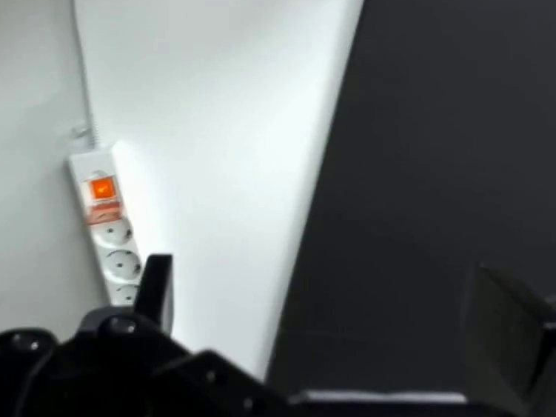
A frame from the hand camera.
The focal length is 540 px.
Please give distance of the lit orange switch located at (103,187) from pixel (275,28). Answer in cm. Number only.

24.3

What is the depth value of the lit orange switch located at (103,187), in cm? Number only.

56.4

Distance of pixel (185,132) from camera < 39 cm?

Nope

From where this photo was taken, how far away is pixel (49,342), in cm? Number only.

10.5

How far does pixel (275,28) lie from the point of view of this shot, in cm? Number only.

55.2

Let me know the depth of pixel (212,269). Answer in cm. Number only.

63.4

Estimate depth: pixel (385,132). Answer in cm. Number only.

61.2

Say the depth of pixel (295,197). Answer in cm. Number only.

62.1

